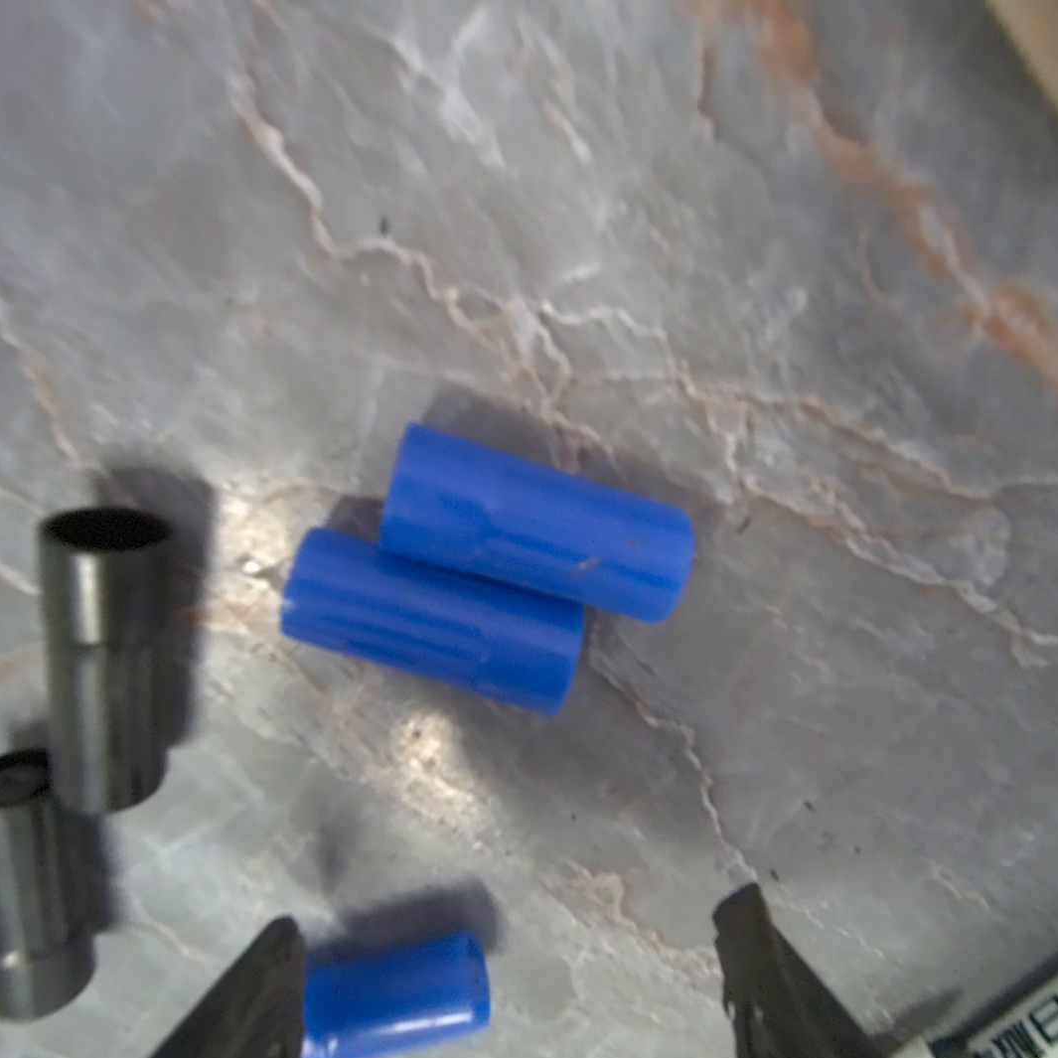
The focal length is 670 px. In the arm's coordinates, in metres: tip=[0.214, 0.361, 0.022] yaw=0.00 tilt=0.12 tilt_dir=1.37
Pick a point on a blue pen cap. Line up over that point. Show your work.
Blue pen cap: pixel (403, 999)
Spot straight below the gripper: (509, 891)
Gap right in the picture ≈ -0.016 m
Gap up in the picture ≈ -0.011 m
Picture right, in the arm's axes = (cos(yaw), sin(yaw)) = (cos(0.00), sin(0.00)) = (1.000, 0.000)
Picture up, in the arm's axes = (-sin(yaw), cos(yaw)) = (0.000, 1.000)
Move = gap right · picture right + gap up · picture up = -0.016 · (1.000, 0.000) + (-0.011) · (0.000, 1.000) = (-0.016, -0.011) m
New position = tip + move = (0.214, 0.361) + (-0.016, -0.011) = (0.198, 0.350) m
Distance to move = √((-0.016)² + (-0.011)²) = 0.019 m
Lined up to begin with (within 0.02 m)? 0.019 < 0.02, so yes
